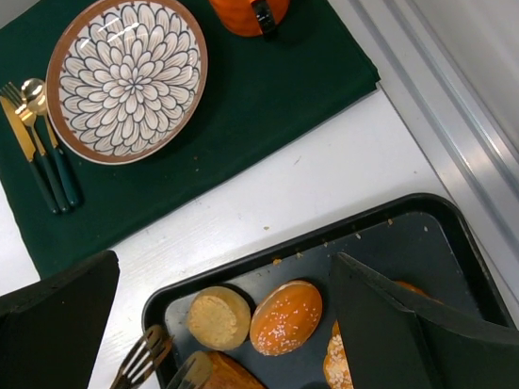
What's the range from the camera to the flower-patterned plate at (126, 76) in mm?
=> 447 millimetres
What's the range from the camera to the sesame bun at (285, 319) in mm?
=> 343 millimetres
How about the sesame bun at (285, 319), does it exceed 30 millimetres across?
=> yep
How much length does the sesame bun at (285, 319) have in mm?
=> 82 millimetres
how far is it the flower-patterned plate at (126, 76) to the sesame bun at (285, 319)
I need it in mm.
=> 336 millimetres
